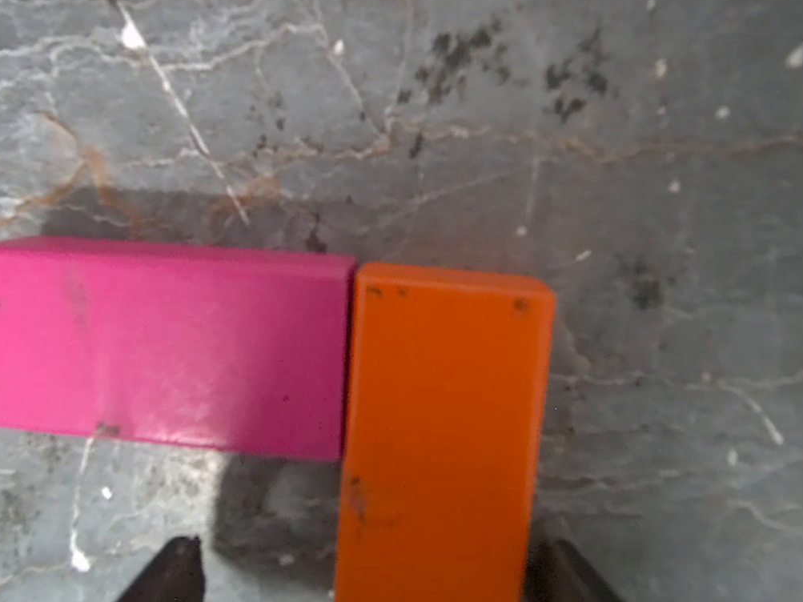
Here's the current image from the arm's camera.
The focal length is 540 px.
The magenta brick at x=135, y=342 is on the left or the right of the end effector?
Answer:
left
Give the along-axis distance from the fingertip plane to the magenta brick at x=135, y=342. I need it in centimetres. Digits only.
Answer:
0.6
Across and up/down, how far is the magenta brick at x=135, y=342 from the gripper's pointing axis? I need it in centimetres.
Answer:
3.8 left / 4.0 up
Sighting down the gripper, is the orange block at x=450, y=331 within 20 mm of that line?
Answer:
nope
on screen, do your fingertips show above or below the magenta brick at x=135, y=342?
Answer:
below
